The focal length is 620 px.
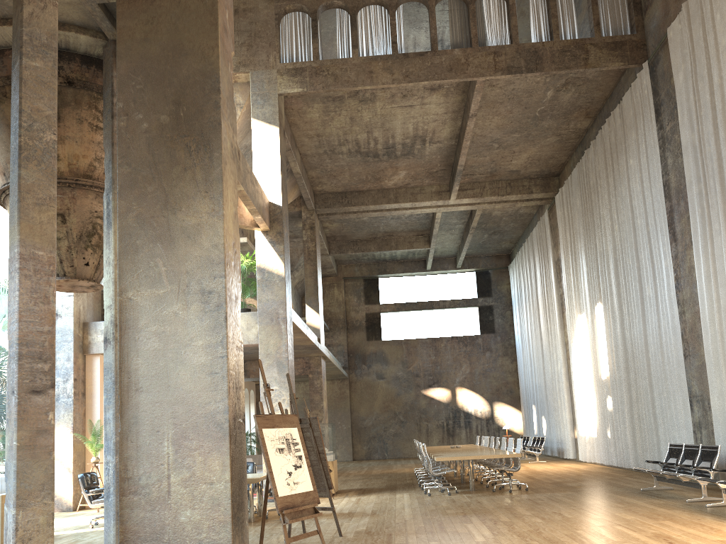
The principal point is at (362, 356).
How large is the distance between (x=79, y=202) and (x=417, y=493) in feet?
27.1

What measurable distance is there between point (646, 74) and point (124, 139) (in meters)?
11.3

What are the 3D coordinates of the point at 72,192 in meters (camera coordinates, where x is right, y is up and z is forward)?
(-3.96, 2.24, 8.49)

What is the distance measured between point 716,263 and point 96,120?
1000 cm

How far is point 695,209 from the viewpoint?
446 inches

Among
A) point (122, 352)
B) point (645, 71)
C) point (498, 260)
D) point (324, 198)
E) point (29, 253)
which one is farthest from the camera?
point (498, 260)

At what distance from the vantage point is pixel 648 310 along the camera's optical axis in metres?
13.7

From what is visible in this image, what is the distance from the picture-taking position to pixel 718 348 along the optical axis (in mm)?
10842

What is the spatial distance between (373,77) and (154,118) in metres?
8.43

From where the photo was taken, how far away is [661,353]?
13.0 m

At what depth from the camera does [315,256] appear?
20722mm

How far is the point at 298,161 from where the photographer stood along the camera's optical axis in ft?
57.5

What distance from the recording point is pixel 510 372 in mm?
29325

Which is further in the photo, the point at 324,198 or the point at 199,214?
the point at 324,198

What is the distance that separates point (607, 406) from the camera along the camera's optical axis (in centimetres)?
1657

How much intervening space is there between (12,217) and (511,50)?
1145 centimetres

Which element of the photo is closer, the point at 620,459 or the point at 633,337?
the point at 633,337

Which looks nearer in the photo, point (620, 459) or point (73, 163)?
point (73, 163)

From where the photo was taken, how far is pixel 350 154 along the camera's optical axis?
59.6 ft

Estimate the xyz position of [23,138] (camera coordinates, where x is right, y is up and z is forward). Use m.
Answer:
(-3.07, 1.97, 5.63)

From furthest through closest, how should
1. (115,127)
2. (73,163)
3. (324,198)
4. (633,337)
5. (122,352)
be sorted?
1. (324,198)
2. (633,337)
3. (73,163)
4. (115,127)
5. (122,352)

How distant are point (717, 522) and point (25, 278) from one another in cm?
805

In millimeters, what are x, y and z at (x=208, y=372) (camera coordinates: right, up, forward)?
(-1494, -156, 6035)
